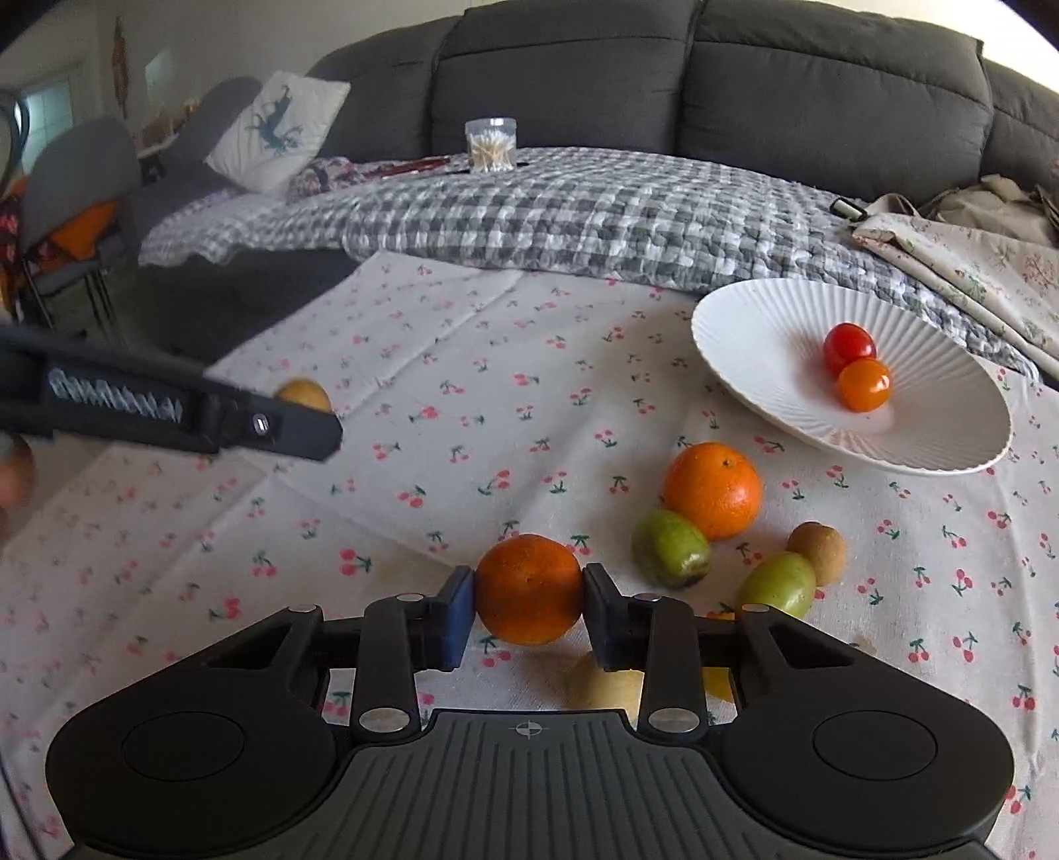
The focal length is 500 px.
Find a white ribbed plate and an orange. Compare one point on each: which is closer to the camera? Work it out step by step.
White ribbed plate: at (759, 333), depth: about 30.1 cm
Orange: at (527, 580), depth: about 12.8 cm
Comparison: 12.8 < 30.1
Closer to the camera: orange
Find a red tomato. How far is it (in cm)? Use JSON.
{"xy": [847, 341], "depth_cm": 26.8}
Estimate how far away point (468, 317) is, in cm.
39.6
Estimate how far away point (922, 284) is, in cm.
31.7
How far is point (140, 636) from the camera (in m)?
0.177
